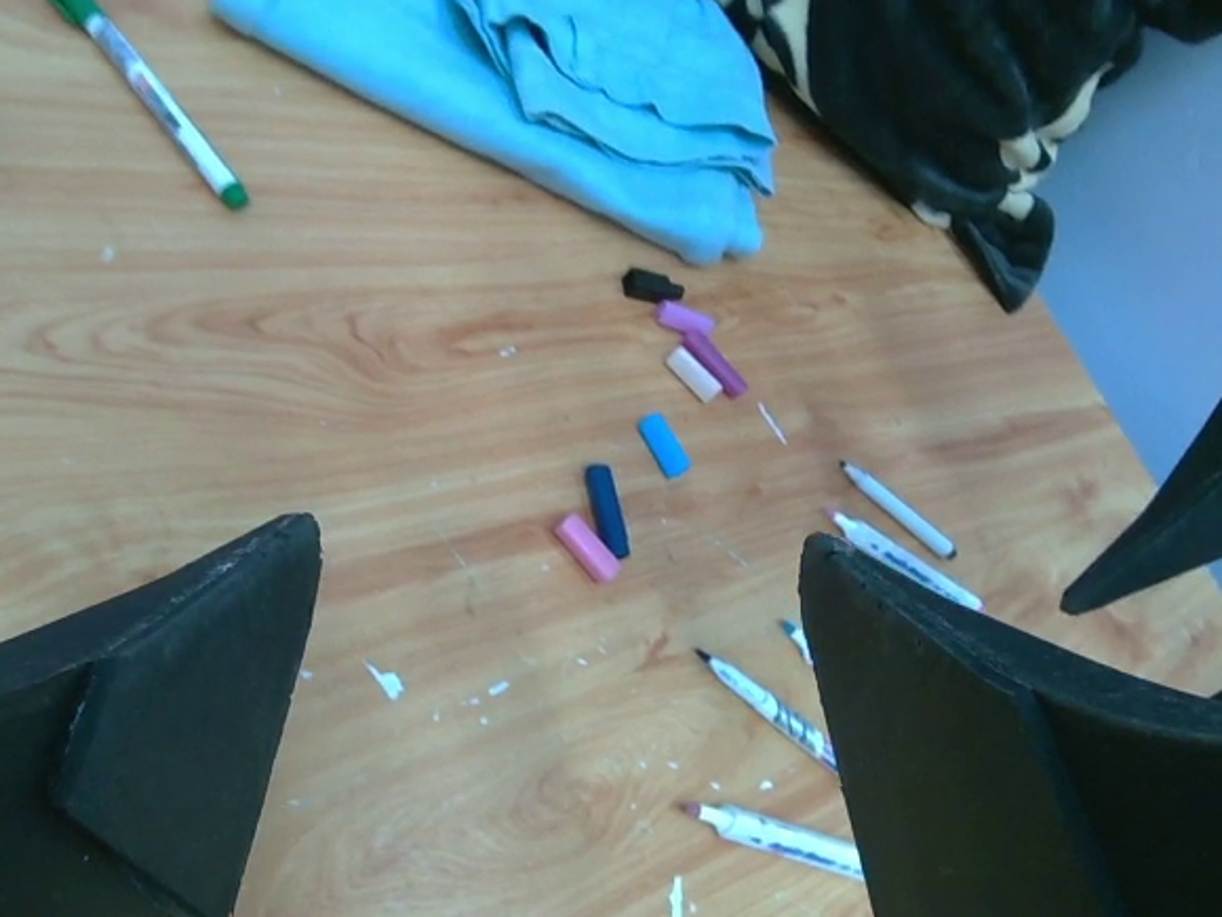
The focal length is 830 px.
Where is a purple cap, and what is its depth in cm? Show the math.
Position in the image: (696, 342)
Opposite edges: (689, 333), (740, 392)
Apparent size = √((740 − 689)² + (392 − 333)²) = 78 px
True size ≈ 4.1 cm
Depth = focal length × true size ÷ apparent size = 830 × 4.1 ÷ 78 = 43.6 cm
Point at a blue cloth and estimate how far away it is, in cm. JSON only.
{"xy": [559, 55], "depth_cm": 44.2}
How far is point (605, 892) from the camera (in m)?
0.291
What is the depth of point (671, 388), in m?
0.421
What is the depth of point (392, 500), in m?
0.320
